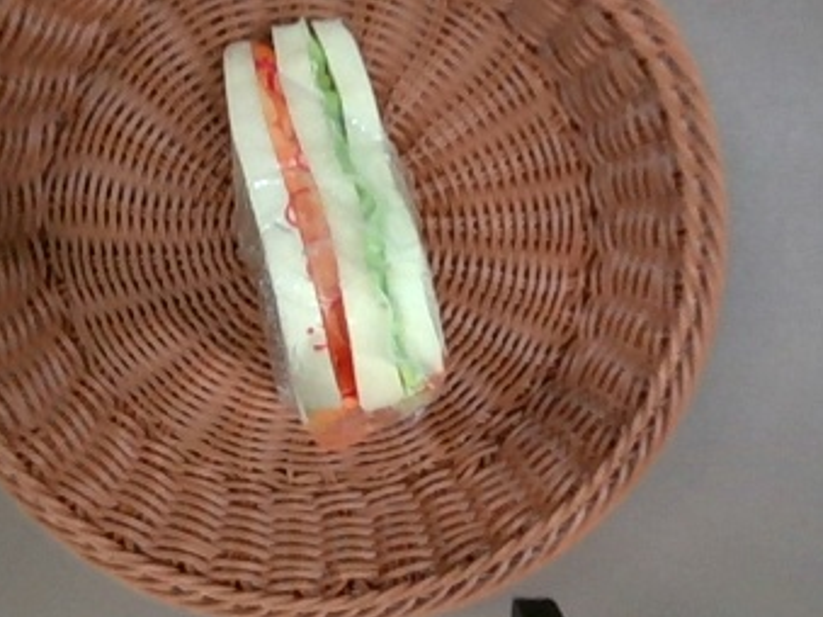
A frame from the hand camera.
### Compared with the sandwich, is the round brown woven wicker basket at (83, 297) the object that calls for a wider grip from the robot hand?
Yes.

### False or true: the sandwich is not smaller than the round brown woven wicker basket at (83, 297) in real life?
False.

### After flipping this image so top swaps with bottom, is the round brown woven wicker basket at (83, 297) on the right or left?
Left.

